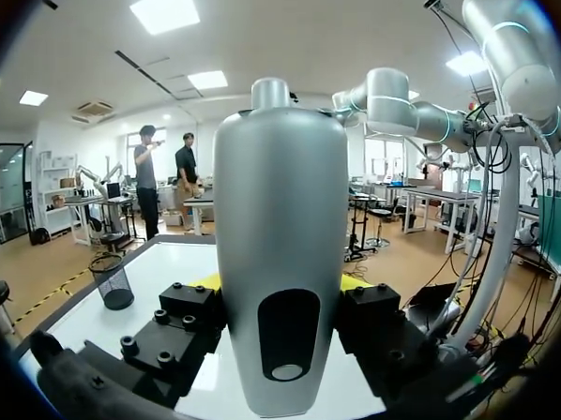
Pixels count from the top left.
[INFO] camera depth of the spot at (204, 262): 0.5 metres
[INFO] camera range to the spot at (177, 52): 1.7 metres
[INFO] range to the spot at (312, 90): 3.3 metres
